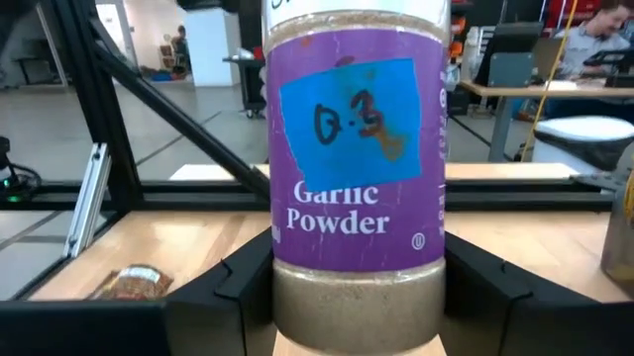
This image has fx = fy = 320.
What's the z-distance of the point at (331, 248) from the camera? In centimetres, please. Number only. 7.1
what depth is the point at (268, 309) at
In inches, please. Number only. 3.1
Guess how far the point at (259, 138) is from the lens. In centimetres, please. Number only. 317.9
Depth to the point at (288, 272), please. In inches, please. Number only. 3.0
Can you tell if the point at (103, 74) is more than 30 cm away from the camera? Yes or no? yes
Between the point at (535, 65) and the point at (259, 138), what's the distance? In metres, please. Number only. 2.296
